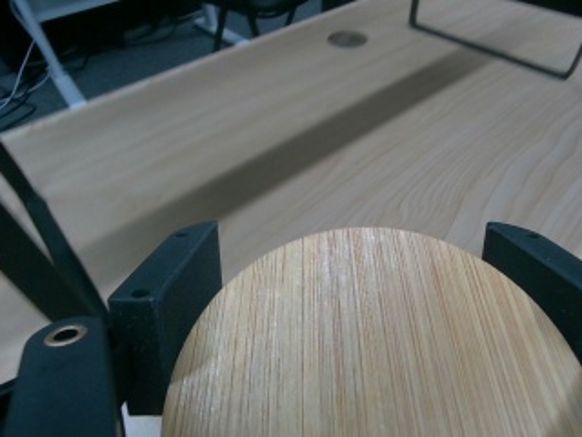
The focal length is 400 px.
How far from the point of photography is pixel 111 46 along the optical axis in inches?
80.47

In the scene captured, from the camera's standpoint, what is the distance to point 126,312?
0.067m

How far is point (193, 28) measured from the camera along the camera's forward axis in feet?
7.087

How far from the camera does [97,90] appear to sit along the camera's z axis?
172.5 cm

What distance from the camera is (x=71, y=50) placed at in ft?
6.518

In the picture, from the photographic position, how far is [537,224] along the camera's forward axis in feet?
0.821

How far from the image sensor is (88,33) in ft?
6.547

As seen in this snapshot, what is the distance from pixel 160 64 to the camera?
1862 mm

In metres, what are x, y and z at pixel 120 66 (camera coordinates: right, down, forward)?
(-0.789, -0.708, 1.873)

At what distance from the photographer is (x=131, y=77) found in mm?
1789
